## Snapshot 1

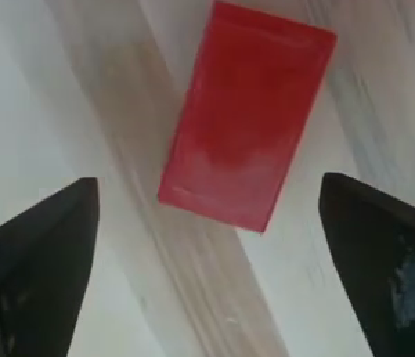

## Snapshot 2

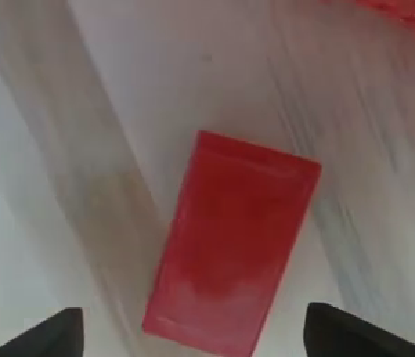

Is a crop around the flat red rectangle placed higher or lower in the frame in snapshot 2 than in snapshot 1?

lower

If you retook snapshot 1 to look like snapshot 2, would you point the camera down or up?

up

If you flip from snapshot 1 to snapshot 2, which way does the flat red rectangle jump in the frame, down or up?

down

